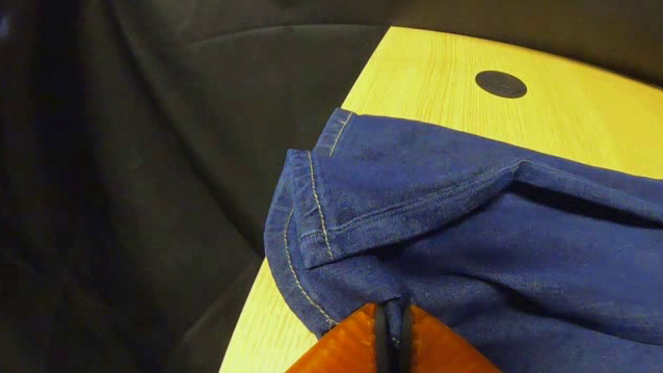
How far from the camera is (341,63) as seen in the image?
1.595 ft

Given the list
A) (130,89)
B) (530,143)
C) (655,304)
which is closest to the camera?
(655,304)

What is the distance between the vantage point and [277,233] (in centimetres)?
17.4

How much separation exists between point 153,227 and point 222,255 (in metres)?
0.191

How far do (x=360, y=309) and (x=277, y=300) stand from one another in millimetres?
48

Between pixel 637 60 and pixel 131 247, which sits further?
pixel 131 247

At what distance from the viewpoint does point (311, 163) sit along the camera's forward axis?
19.8 centimetres

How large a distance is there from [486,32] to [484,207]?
34.3cm

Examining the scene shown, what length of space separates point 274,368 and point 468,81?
0.330 metres

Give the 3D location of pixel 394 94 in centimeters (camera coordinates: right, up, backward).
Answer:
(5.7, 9.9, -29.9)

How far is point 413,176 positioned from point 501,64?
26.8cm

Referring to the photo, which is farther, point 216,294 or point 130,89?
point 216,294

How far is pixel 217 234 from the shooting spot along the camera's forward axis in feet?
2.147

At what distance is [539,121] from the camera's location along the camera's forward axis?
25.8cm

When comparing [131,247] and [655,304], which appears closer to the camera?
[655,304]

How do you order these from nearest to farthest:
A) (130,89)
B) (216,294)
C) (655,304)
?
(655,304) < (130,89) < (216,294)

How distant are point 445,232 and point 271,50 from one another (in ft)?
1.382

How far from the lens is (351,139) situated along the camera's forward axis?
8.65 inches

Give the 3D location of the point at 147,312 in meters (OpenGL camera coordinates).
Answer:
(-0.353, -0.255, -0.505)

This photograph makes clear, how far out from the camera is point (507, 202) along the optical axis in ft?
0.586

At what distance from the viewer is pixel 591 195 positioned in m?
0.162

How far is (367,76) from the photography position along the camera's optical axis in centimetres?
32.6

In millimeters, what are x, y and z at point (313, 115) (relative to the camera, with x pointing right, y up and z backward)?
(-34, 138, -566)
